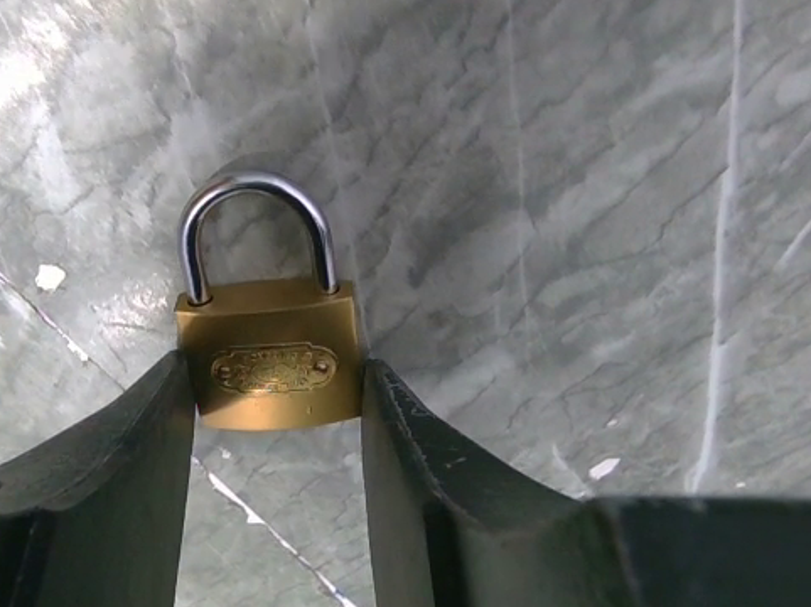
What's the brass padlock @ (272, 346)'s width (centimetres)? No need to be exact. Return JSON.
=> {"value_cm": 4}
